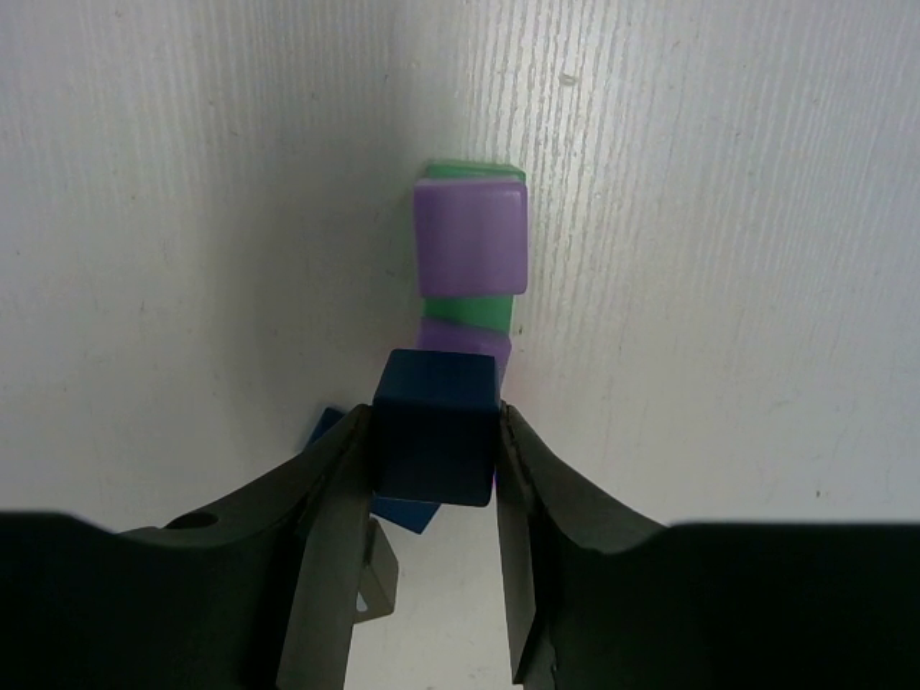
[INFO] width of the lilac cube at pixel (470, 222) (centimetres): 2.9
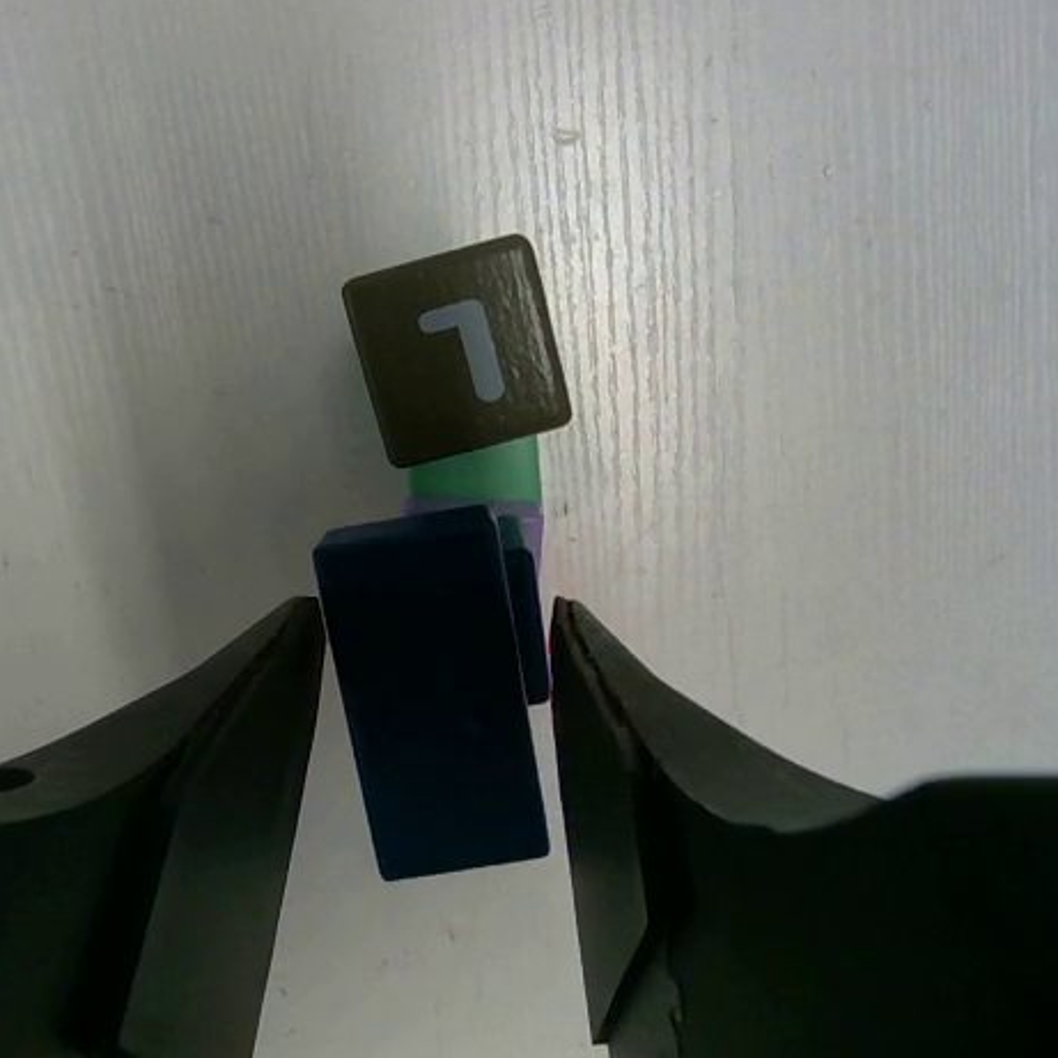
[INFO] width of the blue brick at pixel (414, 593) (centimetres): 2.9
